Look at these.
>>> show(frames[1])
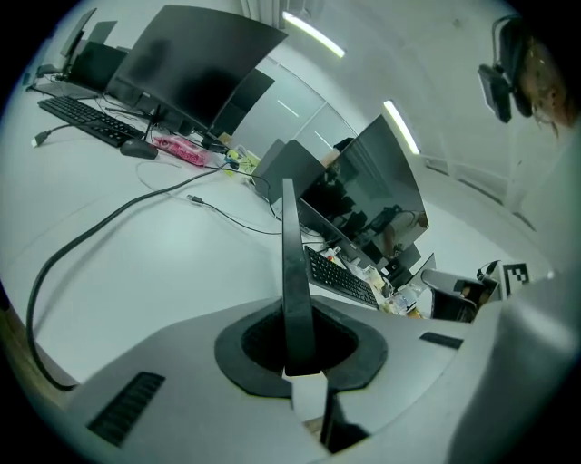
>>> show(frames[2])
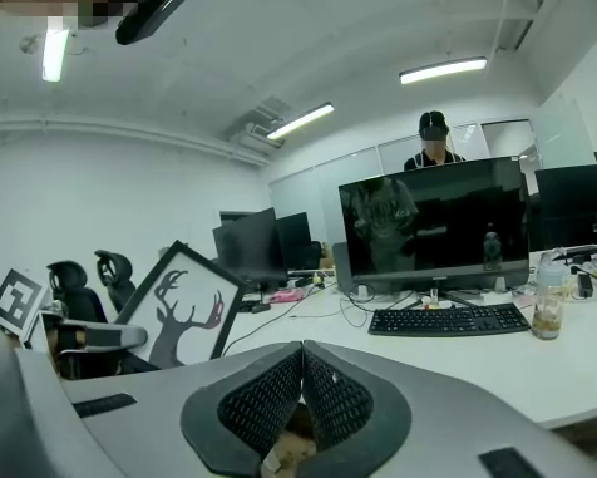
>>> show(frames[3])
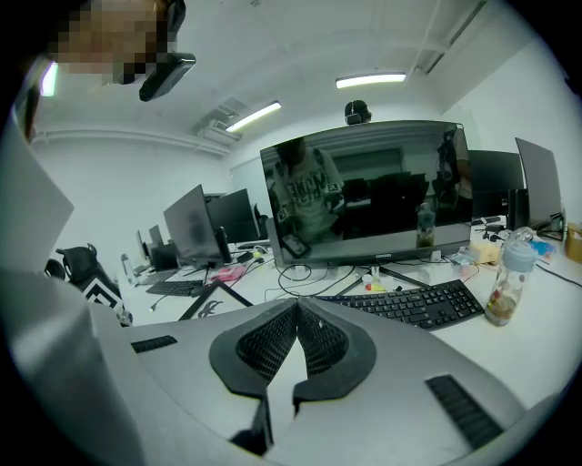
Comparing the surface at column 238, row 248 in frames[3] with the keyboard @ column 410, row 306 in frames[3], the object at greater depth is the surface at column 238, row 248 in frames[3].
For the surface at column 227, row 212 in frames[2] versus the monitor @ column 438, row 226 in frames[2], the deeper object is the surface at column 227, row 212 in frames[2].
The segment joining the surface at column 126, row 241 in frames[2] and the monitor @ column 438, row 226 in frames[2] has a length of 323.2 centimeters.
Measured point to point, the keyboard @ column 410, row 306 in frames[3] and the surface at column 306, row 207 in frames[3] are 36.1 centimeters apart.
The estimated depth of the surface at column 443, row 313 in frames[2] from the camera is 43.8 centimeters.
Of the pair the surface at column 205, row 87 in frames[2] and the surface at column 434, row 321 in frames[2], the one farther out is the surface at column 205, row 87 in frames[2].
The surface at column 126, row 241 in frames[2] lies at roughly 210.4 centimeters from the camera.
